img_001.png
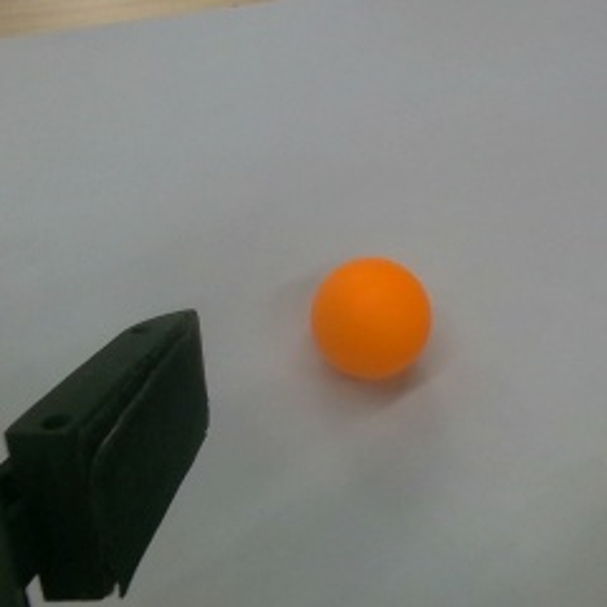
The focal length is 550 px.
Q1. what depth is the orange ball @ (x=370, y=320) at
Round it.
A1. approx. 17 centimeters

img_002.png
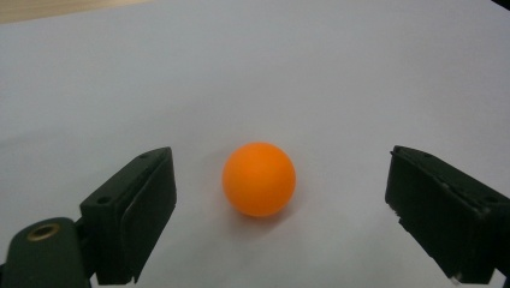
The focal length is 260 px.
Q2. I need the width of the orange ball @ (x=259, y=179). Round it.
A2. approx. 4 centimeters

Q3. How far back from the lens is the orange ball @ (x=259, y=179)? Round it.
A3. approx. 13 centimeters

